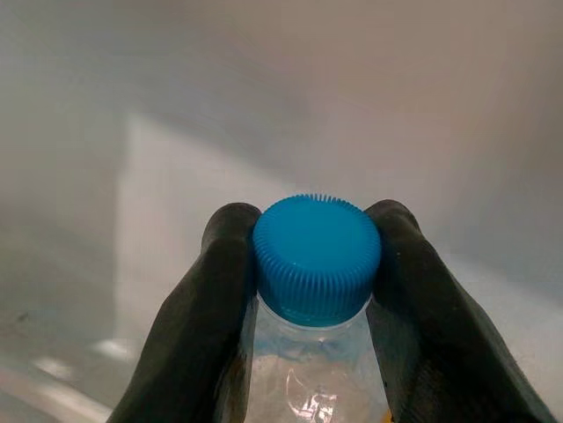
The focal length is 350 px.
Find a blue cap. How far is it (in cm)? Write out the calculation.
Pixel: (318, 246)
Opposite edges: (317, 195), (317, 326)
Span in pixels = 326 - 195 = 131 px
Actual span: about 3.1 cm
Distance from the camera = focal length * actual span / span in pixels = 350 * 3.1 / 131 = 8.3 cm
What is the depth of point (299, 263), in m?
0.07
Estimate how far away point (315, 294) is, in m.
0.07
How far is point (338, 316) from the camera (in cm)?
7.7
